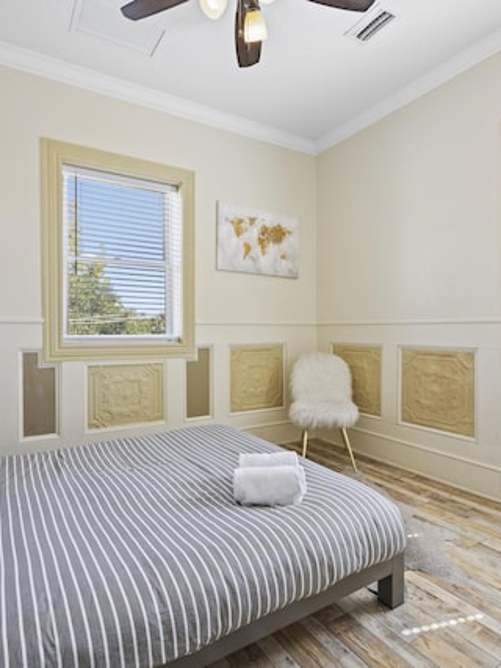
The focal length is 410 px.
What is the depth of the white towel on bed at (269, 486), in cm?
164.0
